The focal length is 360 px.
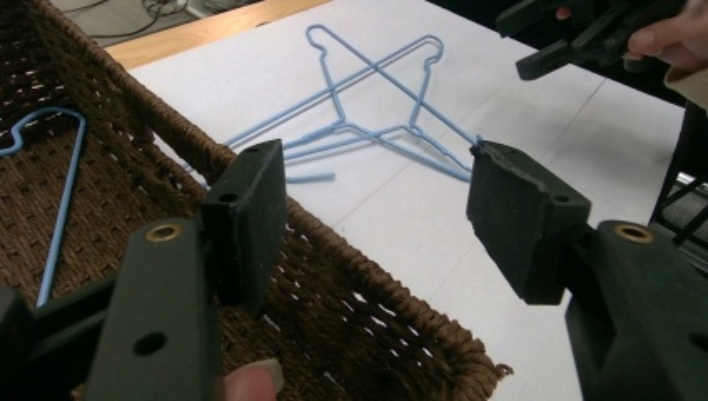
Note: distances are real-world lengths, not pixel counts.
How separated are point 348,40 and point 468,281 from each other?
0.367 meters

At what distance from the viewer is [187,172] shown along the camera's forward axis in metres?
0.227

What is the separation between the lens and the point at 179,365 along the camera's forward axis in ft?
0.157

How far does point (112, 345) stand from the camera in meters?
0.051

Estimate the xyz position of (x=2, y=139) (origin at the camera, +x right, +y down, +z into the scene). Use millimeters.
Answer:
(-285, -50, 292)

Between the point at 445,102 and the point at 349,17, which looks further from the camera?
the point at 349,17

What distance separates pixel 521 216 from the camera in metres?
0.087

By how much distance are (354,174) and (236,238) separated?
25.4 centimetres

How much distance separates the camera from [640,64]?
34.6 cm

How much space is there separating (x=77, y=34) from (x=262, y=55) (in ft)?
0.792

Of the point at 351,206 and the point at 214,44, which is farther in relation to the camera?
the point at 214,44

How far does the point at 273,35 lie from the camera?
0.477 metres

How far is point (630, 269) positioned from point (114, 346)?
8.5 cm

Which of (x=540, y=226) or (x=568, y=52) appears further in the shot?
(x=568, y=52)

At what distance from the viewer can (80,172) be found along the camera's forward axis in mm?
287

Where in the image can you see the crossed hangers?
(376,101)

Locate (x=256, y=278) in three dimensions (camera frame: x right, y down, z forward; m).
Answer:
(-0.023, 0.018, 0.085)

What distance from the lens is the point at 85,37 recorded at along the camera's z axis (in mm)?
218
